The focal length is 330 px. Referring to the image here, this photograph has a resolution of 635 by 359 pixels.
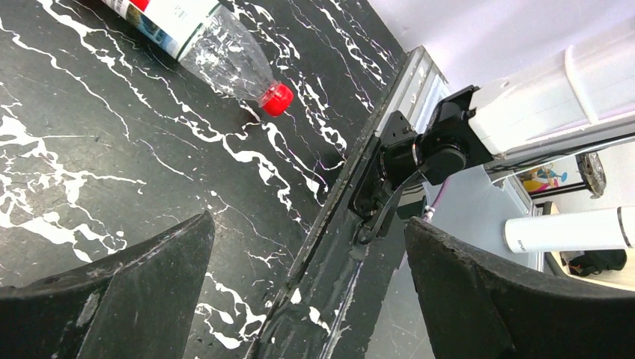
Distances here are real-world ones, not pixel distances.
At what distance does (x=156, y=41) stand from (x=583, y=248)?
719 mm

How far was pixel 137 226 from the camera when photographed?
250mm

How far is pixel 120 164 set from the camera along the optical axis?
25.2cm

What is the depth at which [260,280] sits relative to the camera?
0.304 meters

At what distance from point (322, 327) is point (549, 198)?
253.1 cm

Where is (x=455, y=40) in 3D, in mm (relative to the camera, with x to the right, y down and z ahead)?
(258, -256, 576)

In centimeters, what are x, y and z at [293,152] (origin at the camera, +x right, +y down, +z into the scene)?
(-2.0, -3.3, 36.3)

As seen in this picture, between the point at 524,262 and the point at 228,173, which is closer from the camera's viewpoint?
the point at 228,173

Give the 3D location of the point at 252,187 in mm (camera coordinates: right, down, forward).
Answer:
(-58, 5, 321)

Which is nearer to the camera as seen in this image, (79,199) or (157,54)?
(79,199)

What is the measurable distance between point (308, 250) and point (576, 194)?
251.6 cm

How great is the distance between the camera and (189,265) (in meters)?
0.123

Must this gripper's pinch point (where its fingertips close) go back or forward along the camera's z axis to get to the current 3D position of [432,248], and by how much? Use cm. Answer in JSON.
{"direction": "back", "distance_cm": 3.6}

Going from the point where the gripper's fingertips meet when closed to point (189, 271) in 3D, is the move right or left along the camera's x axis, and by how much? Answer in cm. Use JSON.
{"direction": "left", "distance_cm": 4.4}

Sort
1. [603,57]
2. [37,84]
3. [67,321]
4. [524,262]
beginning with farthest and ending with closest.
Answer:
1. [524,262]
2. [603,57]
3. [37,84]
4. [67,321]

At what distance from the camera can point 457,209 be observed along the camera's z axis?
56.1cm

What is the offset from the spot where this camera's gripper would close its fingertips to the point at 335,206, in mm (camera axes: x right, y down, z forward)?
(31, 10, 238)

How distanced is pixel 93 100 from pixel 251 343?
9.48 inches

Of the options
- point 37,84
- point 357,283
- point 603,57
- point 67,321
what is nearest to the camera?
point 67,321

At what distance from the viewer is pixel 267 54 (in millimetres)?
372

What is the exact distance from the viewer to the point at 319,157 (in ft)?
1.268

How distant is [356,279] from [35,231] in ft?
0.983

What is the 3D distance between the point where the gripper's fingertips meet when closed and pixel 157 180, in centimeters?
17.3

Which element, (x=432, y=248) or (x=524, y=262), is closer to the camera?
(x=432, y=248)

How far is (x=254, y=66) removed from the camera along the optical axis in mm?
291

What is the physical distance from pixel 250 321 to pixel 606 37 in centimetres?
40.4

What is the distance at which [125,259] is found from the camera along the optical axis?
0.092 m
